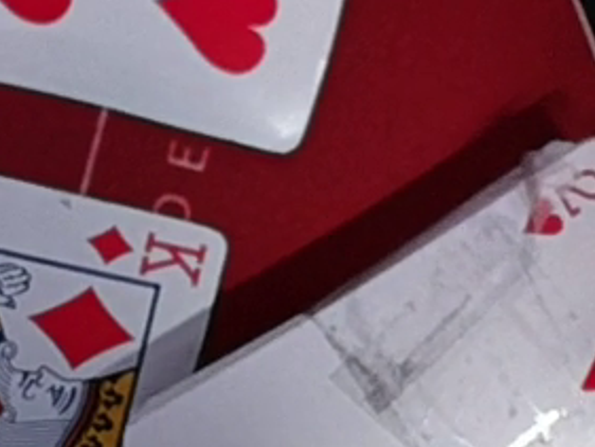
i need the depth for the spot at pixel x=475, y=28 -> Approximately 0.109 m.
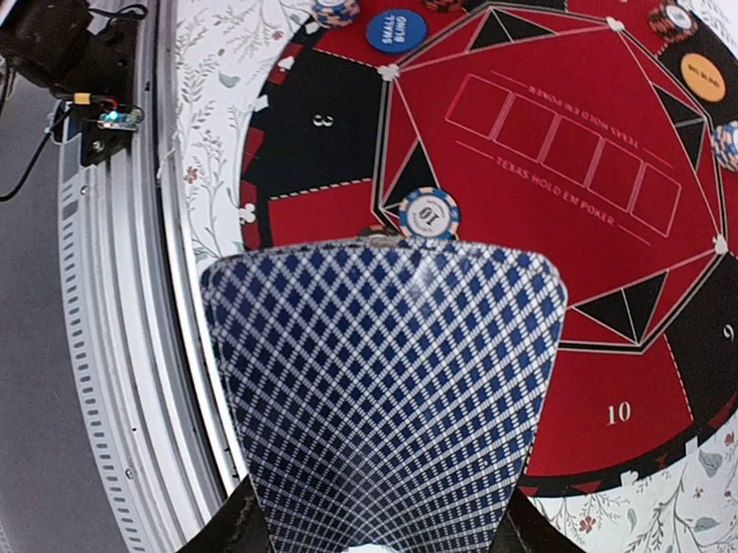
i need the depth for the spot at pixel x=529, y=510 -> Approximately 0.062 m.
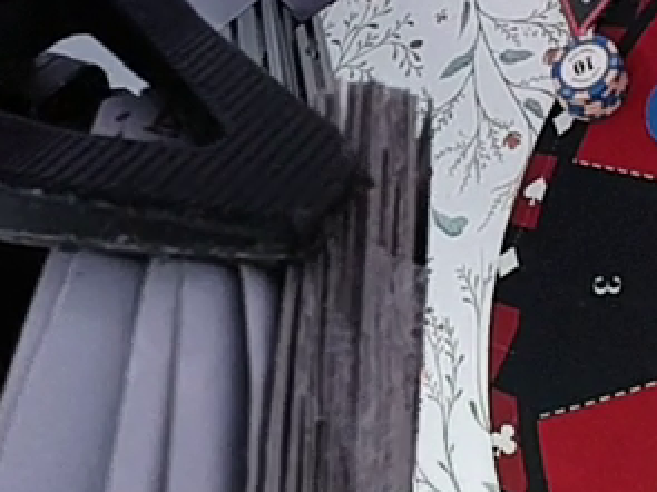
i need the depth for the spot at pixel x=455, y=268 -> Approximately 0.415 m.
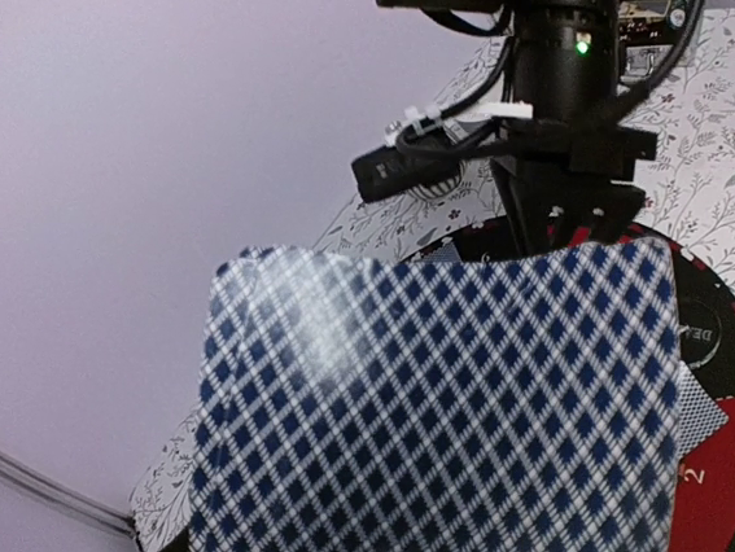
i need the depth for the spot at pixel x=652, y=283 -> Approximately 0.049 m.
